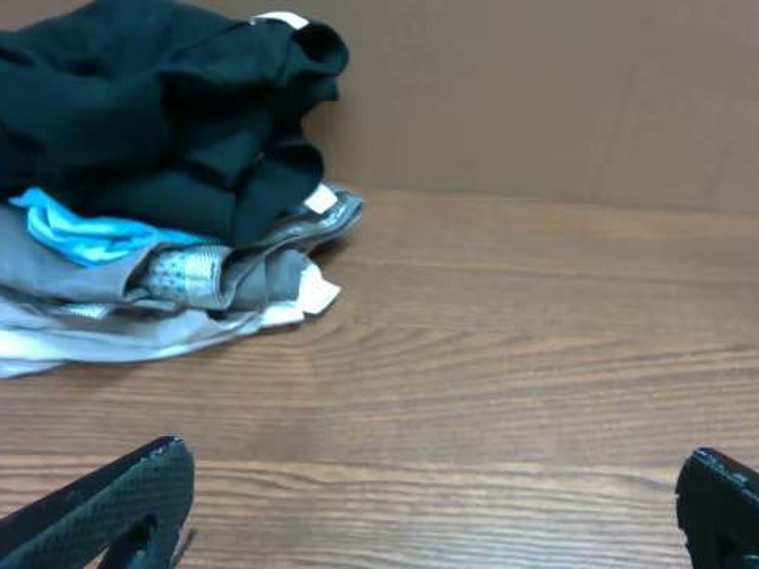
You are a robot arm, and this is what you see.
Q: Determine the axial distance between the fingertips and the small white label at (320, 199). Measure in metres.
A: About 0.311 m.
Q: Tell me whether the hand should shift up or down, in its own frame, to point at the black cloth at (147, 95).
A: Up.
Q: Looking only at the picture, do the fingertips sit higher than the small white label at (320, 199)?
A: No.
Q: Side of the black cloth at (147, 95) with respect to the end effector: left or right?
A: Left.
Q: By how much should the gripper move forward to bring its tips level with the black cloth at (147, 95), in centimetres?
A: About 22.6 cm.
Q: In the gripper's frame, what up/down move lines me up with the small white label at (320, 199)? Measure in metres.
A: Down 0.042 m.
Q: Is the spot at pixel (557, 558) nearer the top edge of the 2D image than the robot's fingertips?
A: No.
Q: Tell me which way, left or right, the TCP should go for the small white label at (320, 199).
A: Left.
